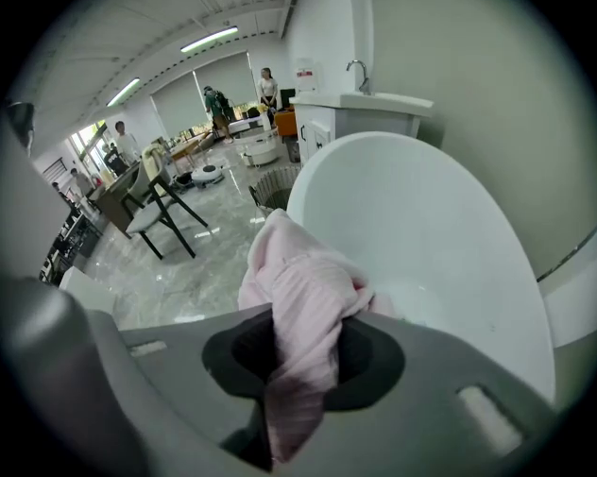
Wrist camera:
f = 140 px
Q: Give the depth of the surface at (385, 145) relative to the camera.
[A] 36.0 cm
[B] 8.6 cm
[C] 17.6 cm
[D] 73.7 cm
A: A
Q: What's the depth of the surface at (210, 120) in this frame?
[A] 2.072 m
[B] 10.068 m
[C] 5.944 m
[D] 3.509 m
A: D
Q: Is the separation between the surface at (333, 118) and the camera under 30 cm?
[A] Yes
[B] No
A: B
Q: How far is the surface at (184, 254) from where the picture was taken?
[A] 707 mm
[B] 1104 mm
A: B
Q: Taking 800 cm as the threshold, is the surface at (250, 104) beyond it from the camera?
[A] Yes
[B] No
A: B
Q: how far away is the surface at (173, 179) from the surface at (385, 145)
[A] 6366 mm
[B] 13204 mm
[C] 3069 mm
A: C
